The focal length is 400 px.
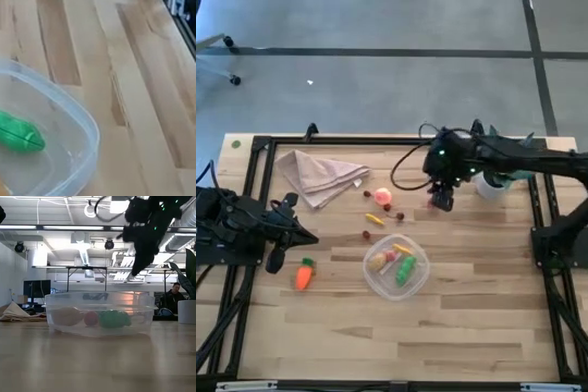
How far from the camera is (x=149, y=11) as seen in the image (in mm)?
699

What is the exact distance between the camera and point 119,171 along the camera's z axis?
424 mm

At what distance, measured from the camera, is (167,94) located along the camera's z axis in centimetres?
54.7

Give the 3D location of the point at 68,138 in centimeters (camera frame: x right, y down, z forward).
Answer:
(-3.3, 4.4, 43.5)

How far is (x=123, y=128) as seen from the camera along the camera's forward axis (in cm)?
47.4

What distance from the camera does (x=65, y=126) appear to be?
44.6 cm

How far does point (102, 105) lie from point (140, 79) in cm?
8.4

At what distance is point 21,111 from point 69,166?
88 mm

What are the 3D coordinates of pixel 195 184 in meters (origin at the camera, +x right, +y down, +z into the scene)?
(0.101, 0.093, 0.443)

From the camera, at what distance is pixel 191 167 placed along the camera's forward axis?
1.510 feet

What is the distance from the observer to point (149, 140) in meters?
0.47

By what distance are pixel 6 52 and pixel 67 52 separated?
0.09 meters

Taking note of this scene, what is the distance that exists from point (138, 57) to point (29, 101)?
0.20m

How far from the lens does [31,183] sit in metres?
0.38

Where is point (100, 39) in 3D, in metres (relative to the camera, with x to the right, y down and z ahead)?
(0.000, -0.083, 0.598)

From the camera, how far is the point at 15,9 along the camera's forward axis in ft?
1.95
